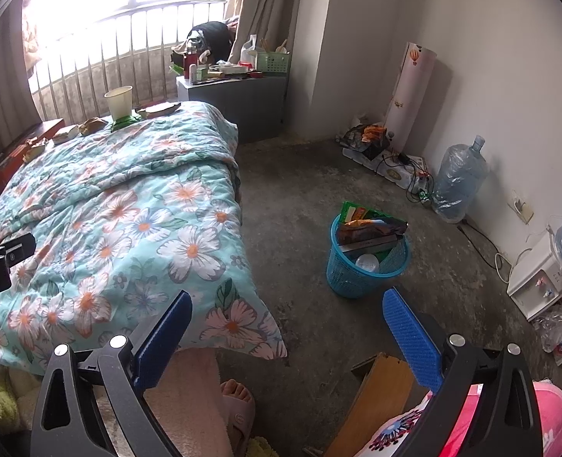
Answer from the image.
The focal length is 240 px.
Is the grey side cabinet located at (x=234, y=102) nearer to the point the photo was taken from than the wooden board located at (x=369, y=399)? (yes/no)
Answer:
no
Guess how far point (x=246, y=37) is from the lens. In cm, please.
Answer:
110.1
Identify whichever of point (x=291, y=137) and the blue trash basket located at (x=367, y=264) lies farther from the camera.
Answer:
point (x=291, y=137)
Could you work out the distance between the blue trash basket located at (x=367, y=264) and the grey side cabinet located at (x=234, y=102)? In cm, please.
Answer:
105.5
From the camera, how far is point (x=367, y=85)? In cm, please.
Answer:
132.2
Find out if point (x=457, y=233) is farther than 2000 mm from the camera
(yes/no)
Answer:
no
